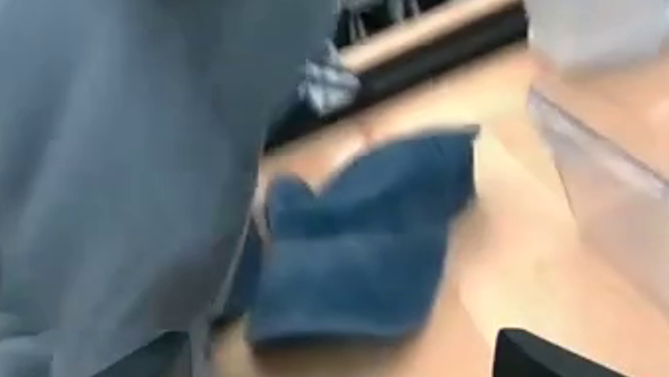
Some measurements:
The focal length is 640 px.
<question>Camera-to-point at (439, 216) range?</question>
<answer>Approximately 0.462 m.</answer>
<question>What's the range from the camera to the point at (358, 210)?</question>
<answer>Approximately 0.454 m.</answer>
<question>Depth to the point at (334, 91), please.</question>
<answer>Approximately 0.696 m.</answer>
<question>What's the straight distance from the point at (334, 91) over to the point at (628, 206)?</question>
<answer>Approximately 0.412 m.</answer>
